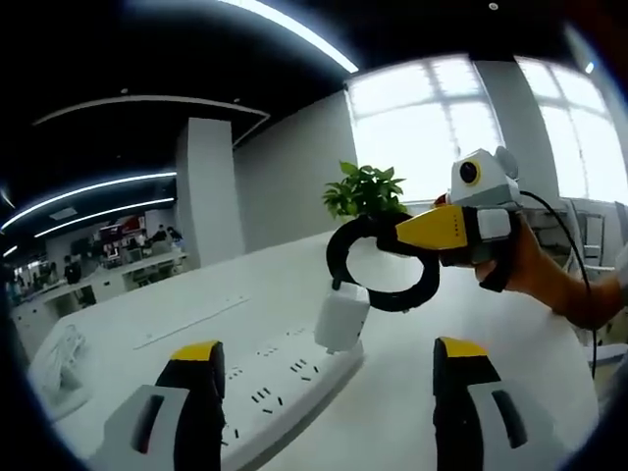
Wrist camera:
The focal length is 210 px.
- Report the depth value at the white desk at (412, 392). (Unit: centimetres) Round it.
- about 13 centimetres
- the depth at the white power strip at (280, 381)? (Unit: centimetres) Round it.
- about 14 centimetres
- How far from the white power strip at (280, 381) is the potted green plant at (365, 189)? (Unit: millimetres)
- about 795 millimetres
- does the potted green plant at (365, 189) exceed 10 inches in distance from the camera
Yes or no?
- yes
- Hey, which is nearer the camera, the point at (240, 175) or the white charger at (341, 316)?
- the white charger at (341, 316)
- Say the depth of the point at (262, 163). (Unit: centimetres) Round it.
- about 322 centimetres
